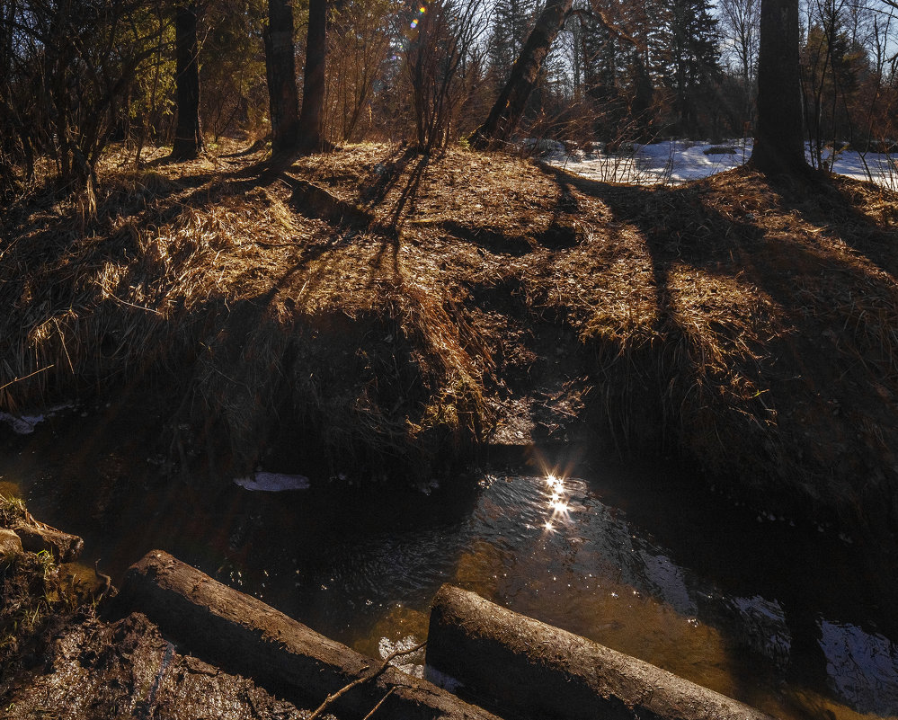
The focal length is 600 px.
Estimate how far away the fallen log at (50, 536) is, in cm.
272.5
